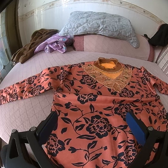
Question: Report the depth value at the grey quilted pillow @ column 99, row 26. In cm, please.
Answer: about 46.0 cm

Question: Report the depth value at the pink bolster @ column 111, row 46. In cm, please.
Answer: about 58.2 cm

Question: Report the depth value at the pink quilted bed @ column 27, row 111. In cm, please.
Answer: about 25.0 cm

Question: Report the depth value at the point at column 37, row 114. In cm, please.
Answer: about 24.7 cm

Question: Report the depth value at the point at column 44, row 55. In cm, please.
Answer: about 56.1 cm

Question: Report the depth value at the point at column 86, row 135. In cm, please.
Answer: about 18.5 cm

